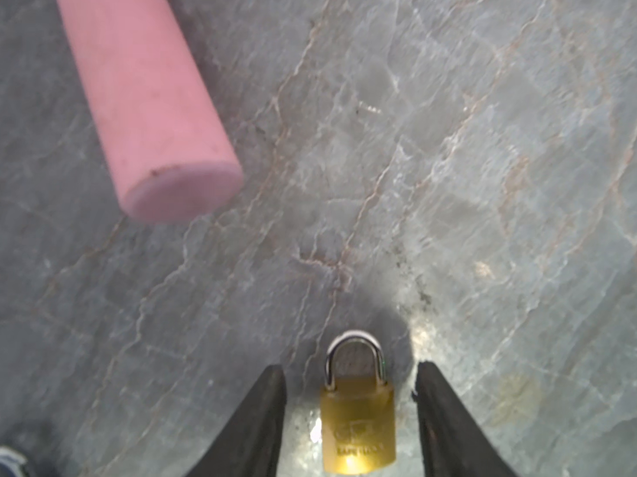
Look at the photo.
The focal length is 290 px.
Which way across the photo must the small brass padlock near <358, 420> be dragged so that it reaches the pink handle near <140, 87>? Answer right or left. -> Left
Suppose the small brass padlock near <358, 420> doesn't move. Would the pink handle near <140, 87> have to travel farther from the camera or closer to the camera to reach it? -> Farther
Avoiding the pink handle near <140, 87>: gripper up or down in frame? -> Down
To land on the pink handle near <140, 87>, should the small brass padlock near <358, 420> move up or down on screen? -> Up
